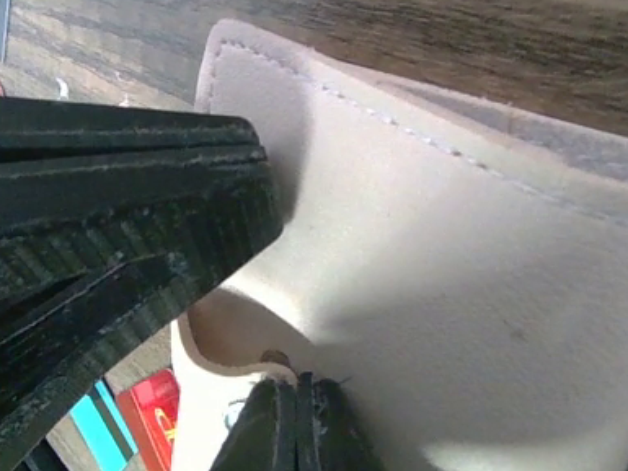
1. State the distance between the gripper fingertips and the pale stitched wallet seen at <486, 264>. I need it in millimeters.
43 mm
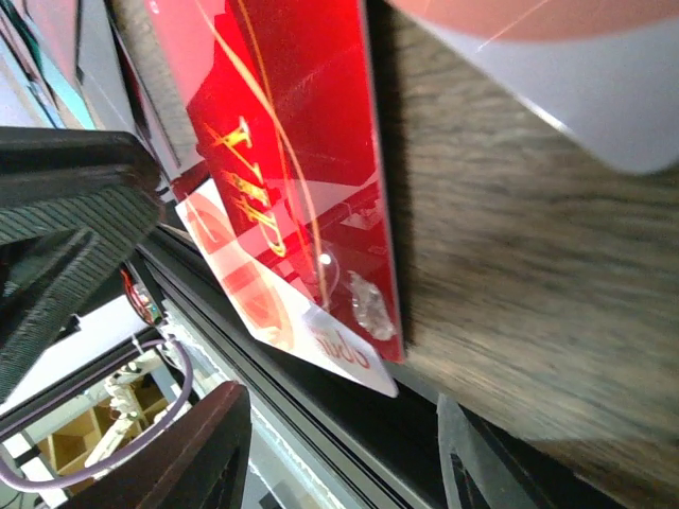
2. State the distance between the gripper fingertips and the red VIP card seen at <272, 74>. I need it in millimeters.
72 mm
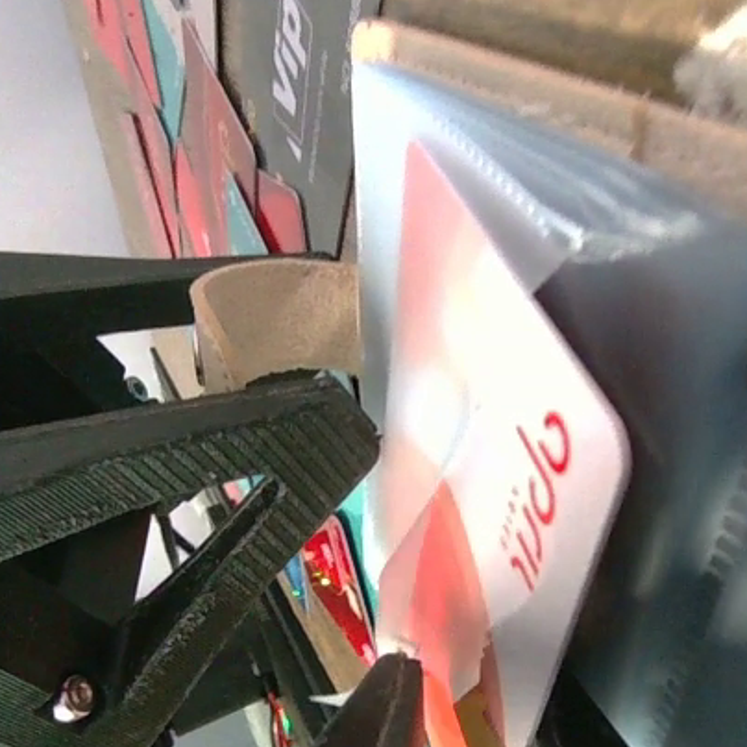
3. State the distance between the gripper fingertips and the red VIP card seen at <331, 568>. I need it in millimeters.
127 mm
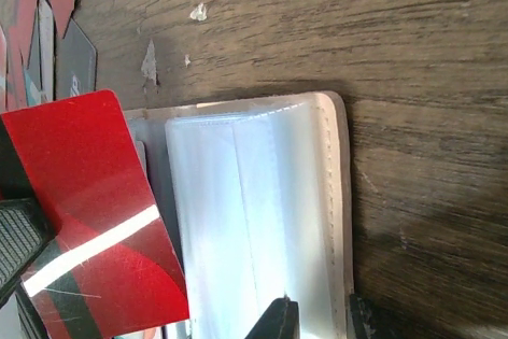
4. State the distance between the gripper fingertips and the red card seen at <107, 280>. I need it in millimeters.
89 mm
